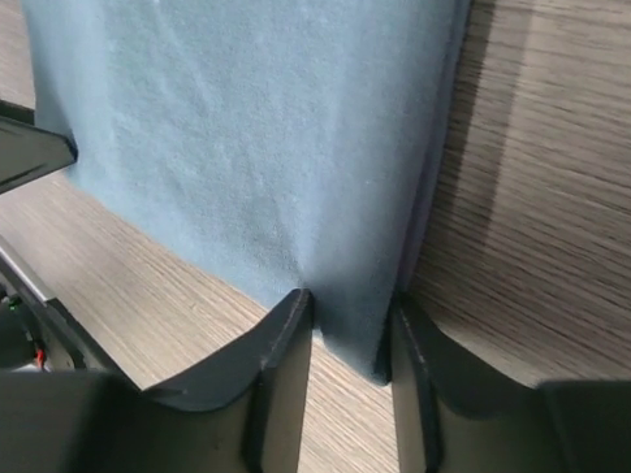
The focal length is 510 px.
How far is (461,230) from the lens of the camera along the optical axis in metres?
0.127

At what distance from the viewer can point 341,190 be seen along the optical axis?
0.133 m

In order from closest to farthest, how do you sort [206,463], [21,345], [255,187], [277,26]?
[206,463] < [277,26] < [255,187] < [21,345]

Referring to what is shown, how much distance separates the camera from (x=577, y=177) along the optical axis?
10.2 centimetres

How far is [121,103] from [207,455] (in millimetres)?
181

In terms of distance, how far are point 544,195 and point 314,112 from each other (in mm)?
62

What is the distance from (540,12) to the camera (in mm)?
98

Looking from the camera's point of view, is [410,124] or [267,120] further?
[267,120]

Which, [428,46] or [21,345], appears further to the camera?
[21,345]

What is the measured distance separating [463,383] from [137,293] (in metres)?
0.256

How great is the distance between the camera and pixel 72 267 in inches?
14.85

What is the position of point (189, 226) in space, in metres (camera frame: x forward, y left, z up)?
(0.199, 0.048, 0.004)

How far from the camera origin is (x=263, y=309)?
0.681ft

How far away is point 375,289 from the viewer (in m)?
0.132

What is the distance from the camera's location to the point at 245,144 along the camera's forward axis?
161 millimetres

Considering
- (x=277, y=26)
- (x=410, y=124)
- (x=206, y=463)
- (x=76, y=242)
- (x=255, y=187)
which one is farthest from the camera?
(x=76, y=242)

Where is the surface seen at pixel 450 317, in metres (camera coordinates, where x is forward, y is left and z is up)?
(0.138, -0.037, -0.022)

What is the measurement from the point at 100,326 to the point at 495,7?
0.348 m

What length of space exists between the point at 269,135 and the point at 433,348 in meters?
0.083

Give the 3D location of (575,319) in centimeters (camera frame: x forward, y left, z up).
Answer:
(11.1, -5.9, -1.9)

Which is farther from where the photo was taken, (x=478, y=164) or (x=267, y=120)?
(x=267, y=120)

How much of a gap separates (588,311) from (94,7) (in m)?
0.197

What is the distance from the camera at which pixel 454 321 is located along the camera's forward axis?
0.137 metres
